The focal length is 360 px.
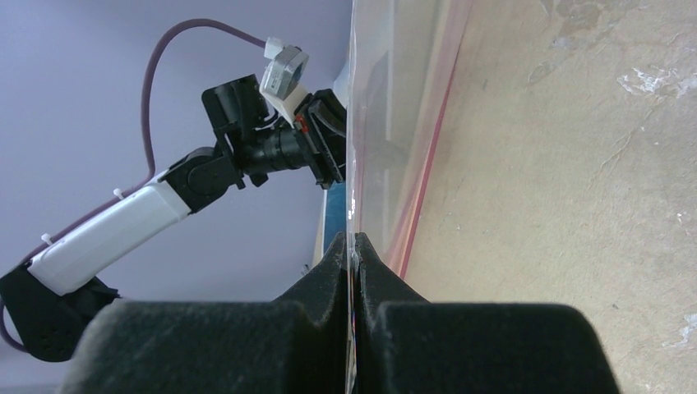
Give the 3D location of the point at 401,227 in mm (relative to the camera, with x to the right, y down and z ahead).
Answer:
(55, 30, 428)

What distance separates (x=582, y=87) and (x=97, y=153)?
791 mm

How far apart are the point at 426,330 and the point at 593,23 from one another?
0.288 m

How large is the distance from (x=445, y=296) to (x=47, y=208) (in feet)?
2.475

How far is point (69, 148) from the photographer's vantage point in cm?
66.8

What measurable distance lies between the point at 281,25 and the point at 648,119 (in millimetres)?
718

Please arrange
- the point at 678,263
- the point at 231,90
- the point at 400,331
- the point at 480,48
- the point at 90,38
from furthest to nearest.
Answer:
the point at 90,38 > the point at 231,90 > the point at 480,48 > the point at 678,263 > the point at 400,331

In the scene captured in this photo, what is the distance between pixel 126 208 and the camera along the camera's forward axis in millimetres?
408

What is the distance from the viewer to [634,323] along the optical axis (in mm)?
195

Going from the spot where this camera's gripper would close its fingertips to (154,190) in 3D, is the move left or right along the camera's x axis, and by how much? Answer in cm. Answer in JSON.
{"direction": "left", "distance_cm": 22.9}

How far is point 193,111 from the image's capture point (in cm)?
72.7

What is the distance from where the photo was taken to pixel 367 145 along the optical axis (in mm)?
421

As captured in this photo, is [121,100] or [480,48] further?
[121,100]

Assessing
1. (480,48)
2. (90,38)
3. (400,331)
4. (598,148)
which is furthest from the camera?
(90,38)

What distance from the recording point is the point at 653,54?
7.88 inches

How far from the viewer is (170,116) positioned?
2.342 feet

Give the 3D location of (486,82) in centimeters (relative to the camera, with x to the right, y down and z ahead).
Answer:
(12.2, -11.2, 32.9)

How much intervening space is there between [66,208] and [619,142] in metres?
0.861

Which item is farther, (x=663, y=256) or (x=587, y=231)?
(x=587, y=231)

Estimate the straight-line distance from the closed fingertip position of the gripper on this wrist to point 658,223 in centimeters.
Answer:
16.9

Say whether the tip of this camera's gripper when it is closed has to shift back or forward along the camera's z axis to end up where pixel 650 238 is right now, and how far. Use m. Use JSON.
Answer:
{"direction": "forward", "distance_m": 0.042}

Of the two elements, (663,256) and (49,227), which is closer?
(663,256)

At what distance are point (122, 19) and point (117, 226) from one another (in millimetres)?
473

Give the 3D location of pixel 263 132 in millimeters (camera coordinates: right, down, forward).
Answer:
(-110, -85, 429)

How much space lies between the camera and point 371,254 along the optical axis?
114 millimetres

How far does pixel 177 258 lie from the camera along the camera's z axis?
768mm

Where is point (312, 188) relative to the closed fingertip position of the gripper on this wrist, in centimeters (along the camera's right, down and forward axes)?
(-9.8, -4.9, 68.8)
